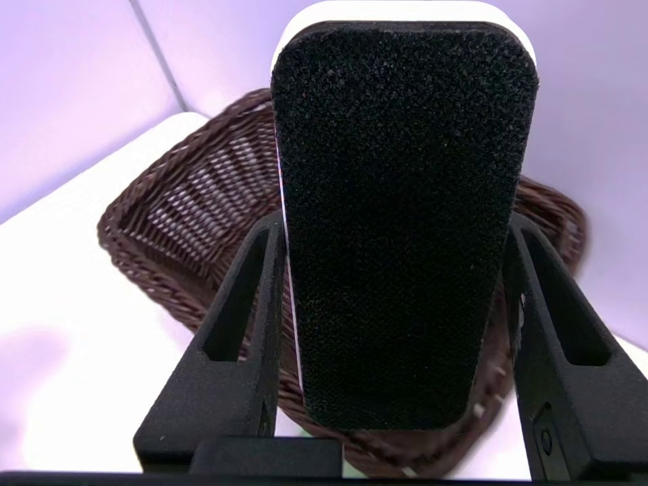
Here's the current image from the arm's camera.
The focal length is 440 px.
Estimate depth: pixel (x=362, y=447). Roughly is fine. around 20 centimetres
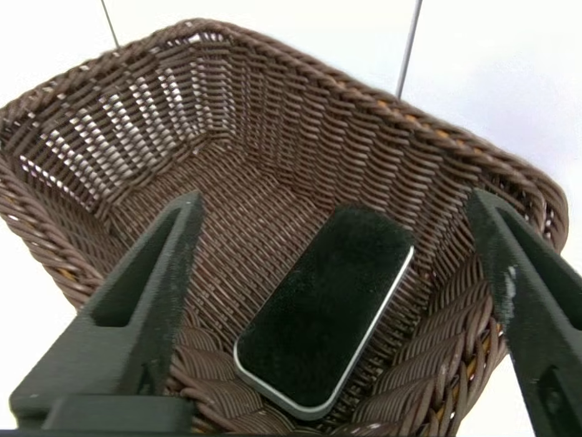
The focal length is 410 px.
Estimate depth: pixel (x=538, y=65). Roughly is fine. around 19 centimetres
